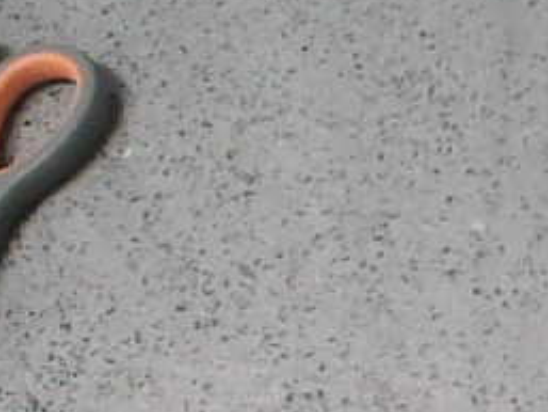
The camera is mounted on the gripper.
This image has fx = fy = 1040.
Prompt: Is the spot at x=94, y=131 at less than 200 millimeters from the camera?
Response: nope

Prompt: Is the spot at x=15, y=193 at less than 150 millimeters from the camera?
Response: nope

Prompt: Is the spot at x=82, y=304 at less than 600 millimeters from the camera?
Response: yep

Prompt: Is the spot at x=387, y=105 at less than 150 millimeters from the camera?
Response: nope

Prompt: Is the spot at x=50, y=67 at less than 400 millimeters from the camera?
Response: yep

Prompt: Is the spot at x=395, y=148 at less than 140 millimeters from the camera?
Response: nope

